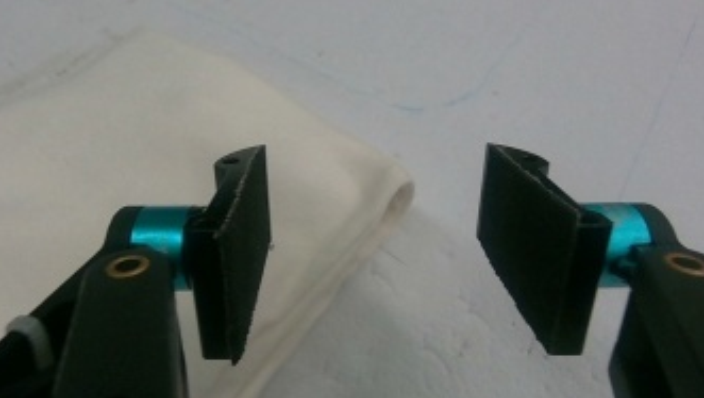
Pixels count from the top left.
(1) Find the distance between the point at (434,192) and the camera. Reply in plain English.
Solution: Roughly 18.0 centimeters.
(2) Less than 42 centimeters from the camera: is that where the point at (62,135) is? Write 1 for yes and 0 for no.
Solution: 1
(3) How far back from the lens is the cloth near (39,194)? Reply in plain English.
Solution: The depth is 16.8 centimeters.
